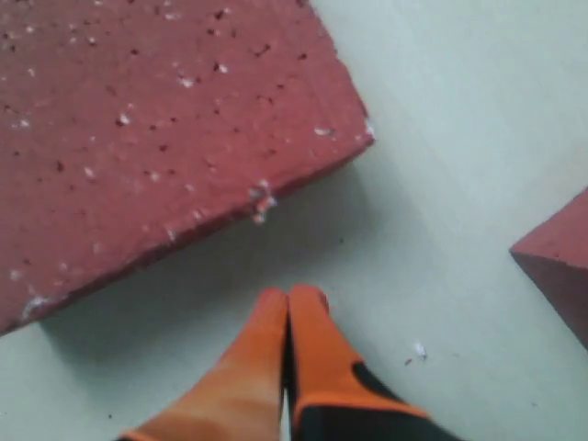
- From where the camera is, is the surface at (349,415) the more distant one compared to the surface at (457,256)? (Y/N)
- N.
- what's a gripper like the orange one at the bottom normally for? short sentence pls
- It's used for grasping and picking up objects.
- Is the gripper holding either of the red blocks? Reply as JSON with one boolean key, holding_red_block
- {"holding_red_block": false}
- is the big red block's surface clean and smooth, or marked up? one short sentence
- It's marked up, with pale and dark specks and chips on its surface and edges.
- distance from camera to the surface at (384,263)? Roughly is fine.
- 15 centimeters.
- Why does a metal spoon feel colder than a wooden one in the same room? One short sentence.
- Metal conducts heat away from your hand faster than wood does.
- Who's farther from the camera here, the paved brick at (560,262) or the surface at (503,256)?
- The surface at (503,256).
